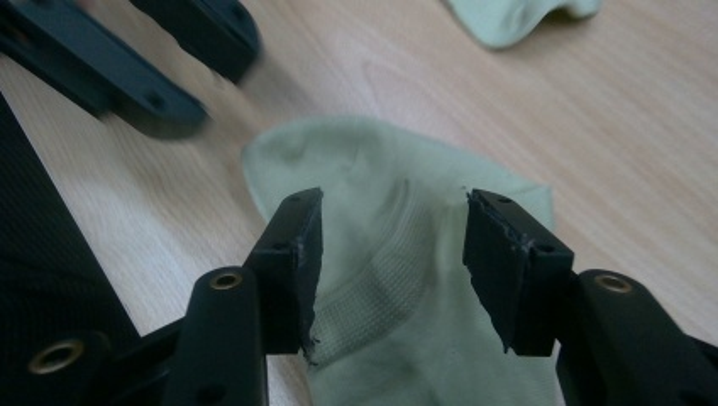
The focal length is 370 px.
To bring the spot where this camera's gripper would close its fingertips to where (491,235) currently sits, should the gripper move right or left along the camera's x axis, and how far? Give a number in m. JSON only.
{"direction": "right", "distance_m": 0.021}

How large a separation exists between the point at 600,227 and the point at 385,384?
3.89 inches

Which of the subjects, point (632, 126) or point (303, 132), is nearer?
point (303, 132)

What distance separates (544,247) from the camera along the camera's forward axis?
0.229 feet

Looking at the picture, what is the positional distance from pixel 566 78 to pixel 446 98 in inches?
2.16

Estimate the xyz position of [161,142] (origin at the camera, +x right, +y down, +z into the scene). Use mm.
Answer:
(-77, -23, 143)

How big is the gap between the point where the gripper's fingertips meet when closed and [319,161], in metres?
0.028

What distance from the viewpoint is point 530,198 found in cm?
13.0

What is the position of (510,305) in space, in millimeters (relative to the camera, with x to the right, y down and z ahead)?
(30, 20, 73)

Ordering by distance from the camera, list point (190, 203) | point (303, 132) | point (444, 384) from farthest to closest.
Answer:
point (190, 203)
point (303, 132)
point (444, 384)

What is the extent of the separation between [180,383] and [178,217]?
0.097 meters

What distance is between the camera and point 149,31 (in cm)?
16.4

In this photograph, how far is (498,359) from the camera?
9.2 centimetres

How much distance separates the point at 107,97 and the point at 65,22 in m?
0.017

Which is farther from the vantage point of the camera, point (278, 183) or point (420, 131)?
point (420, 131)

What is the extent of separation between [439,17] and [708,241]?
0.139m

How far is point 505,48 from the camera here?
164 millimetres

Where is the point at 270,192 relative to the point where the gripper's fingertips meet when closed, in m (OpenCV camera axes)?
(-0.036, -0.010, 0.003)

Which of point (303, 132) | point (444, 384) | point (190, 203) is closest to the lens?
point (444, 384)

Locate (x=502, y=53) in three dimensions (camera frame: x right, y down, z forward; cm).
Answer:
(6.4, -6.7, 16.3)

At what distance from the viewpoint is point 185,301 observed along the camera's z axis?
0.121 m

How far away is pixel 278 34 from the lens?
0.165m

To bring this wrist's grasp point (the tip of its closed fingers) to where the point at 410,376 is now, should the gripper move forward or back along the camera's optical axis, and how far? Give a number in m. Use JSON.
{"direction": "back", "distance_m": 0.021}

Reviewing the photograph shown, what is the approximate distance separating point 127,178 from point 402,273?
0.359ft

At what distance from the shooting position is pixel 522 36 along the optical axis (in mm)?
156

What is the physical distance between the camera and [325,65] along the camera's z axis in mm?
159

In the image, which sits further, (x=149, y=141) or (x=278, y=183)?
(x=149, y=141)
